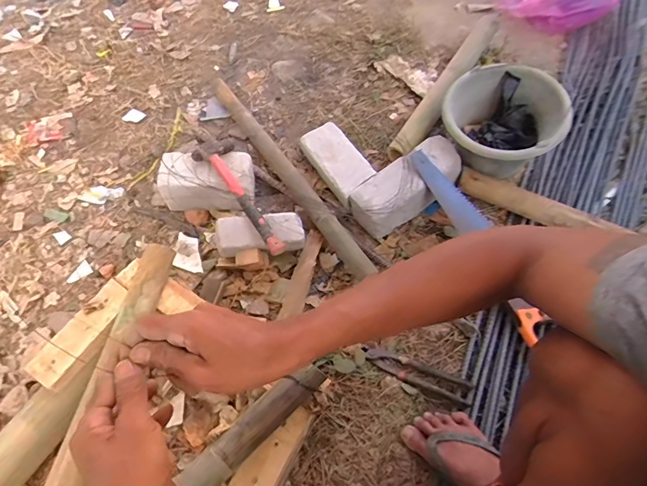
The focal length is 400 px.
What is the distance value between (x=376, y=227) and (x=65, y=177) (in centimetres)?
78.5

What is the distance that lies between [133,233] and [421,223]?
2.230 feet

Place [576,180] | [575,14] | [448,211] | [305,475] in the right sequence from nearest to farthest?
[305,475]
[448,211]
[576,180]
[575,14]

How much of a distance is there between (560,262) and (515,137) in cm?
71.7

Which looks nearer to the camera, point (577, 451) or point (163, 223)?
point (577, 451)

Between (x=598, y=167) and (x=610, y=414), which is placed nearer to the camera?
(x=610, y=414)

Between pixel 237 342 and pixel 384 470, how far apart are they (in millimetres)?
522

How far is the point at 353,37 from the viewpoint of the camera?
1.21 m

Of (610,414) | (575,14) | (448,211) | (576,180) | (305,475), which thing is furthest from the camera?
(575,14)

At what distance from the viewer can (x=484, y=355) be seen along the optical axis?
0.81 m

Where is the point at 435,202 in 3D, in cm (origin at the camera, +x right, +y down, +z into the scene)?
(25.5, -9.2, 90.1)

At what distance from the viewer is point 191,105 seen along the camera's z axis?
3.642ft

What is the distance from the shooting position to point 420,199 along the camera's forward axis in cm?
89.0

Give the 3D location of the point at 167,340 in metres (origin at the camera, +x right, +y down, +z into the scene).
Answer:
(-0.137, 0.085, 0.347)

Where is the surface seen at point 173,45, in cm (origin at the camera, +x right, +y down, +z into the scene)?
(-46.5, -61.1, 122.2)

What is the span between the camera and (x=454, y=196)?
879 mm

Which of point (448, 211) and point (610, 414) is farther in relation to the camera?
point (448, 211)

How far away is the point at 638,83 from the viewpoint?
1125mm

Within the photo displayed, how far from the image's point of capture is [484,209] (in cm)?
96.2

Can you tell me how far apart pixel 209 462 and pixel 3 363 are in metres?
0.56

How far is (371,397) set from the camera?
766 mm

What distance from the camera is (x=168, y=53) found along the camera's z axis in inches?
47.33

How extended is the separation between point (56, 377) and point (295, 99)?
85.8cm
